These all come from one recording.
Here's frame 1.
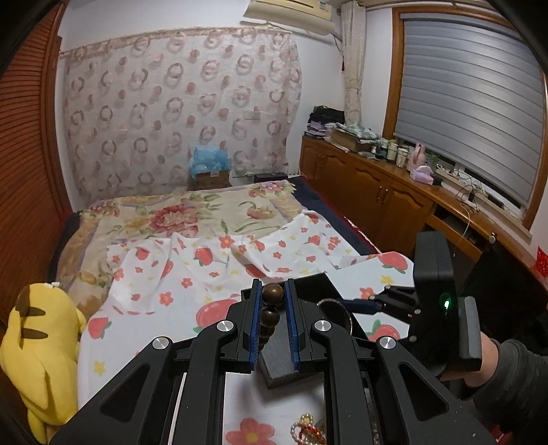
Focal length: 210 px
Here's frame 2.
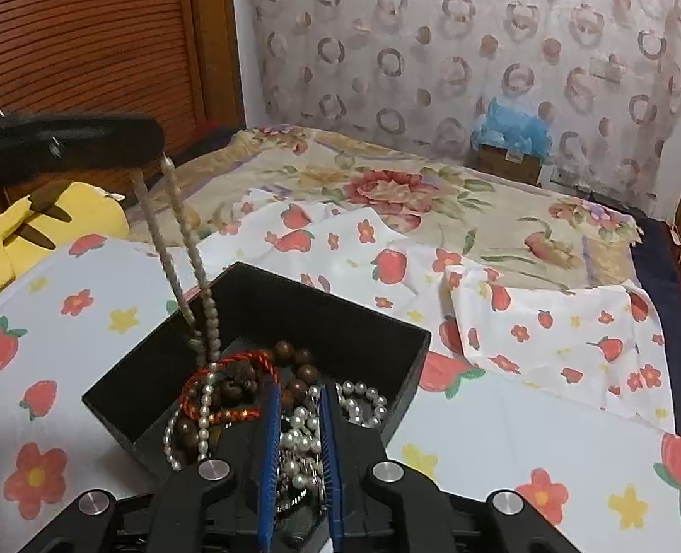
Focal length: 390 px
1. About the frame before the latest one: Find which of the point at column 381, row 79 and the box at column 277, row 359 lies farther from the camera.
The point at column 381, row 79
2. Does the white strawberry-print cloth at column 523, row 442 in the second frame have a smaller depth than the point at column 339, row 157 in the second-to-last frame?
Yes
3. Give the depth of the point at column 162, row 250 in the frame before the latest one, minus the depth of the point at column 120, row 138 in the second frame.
0.654m
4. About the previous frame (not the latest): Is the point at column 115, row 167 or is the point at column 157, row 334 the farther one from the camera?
The point at column 115, row 167
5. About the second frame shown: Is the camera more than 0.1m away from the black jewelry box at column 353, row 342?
Yes
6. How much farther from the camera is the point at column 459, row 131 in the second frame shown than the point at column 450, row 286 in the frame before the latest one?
1.723m
